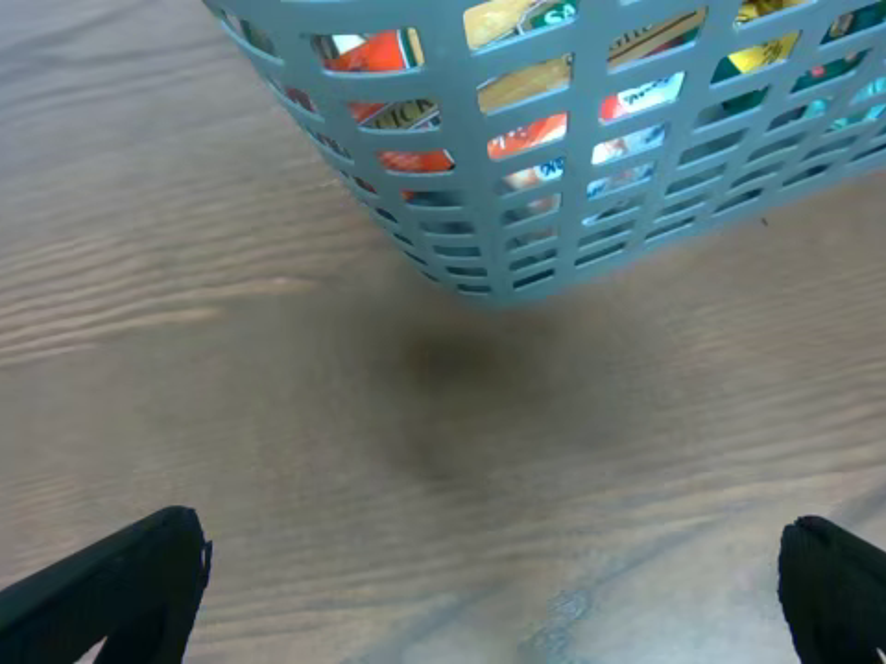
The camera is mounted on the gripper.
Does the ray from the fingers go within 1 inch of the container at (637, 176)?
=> No
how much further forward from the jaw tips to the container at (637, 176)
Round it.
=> Around 16 centimeters
